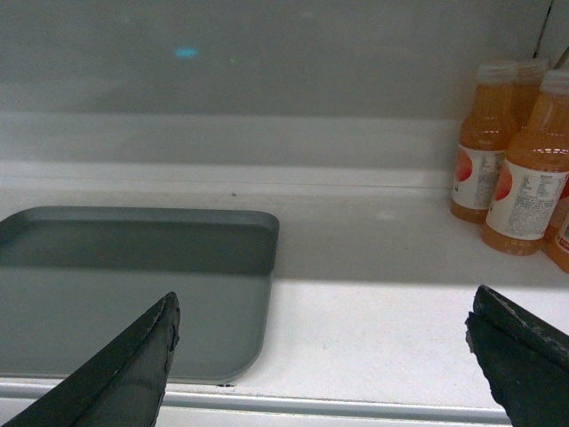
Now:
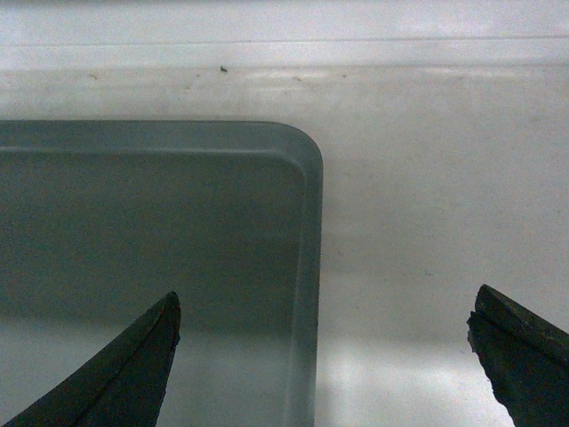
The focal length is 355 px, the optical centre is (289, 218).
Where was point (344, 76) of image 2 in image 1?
[291, 199]
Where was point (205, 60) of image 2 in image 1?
[226, 190]
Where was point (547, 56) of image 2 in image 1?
[379, 194]
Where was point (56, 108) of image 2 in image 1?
[148, 207]
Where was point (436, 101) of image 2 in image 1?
[331, 210]
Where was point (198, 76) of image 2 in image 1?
[221, 197]
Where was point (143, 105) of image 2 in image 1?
[194, 207]
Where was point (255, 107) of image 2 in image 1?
[250, 210]
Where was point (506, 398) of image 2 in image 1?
on the gripper
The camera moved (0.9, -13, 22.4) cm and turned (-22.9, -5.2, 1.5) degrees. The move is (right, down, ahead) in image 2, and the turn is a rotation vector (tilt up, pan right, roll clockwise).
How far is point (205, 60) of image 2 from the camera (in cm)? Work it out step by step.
In image 1: (226, 190)
Lens distortion: small
Corrected for the turn = (226, 190) rotated by (22.9, 5.2, -1.5) degrees = (251, 37)
Disparity in x = 251 - 205 = 46 px
Pixels from centre = 251 - 289 = -38 px
Depth = (focal length * move right - pixels from centre * move ahead) / disparity = (355 * 0.9 - (-38) * 22.4) / 46 = (319.5 - (-851.2)) / 46 = 1170.7 / 46 = 25.4 cm
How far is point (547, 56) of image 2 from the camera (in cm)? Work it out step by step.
In image 1: (379, 194)
Lens distortion: small
Corrected for the turn = (379, 194) rotated by (22.9, 5.2, -1.5) degrees = (425, 32)
Disparity in x = 425 - 547 = -122 px
Pixels from centre = 425 - 289 = 136 px
Depth = (focal length * move right - pixels from centre * move ahead) / disparity = (355 * 0.9 - 136 * 22.4) / (-122) = (319.5 - 3046.4) / (-122) = -2726.9 / (-122) = 22.4 cm
